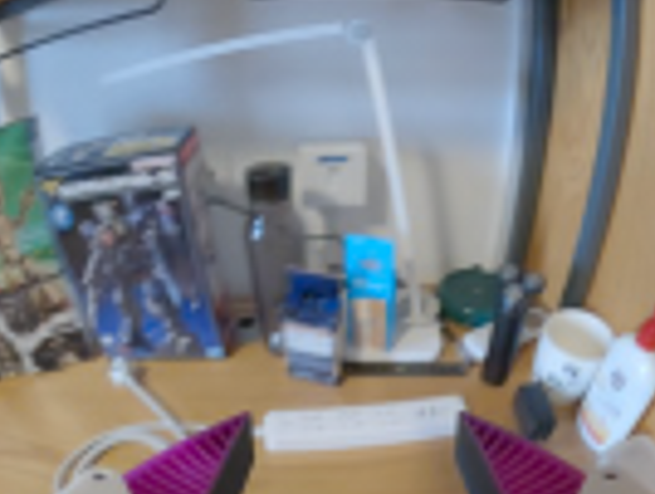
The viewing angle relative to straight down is 60 degrees.
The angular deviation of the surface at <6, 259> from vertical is 6 degrees.
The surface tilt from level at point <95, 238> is 87 degrees.
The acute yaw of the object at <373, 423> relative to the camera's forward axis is 90 degrees.
